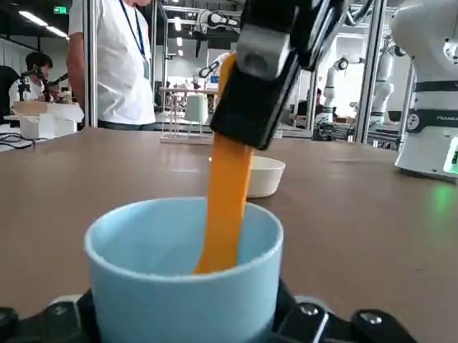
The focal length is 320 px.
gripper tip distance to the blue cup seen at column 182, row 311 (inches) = 2.8
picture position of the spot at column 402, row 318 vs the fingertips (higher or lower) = lower
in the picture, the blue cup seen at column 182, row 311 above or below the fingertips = below
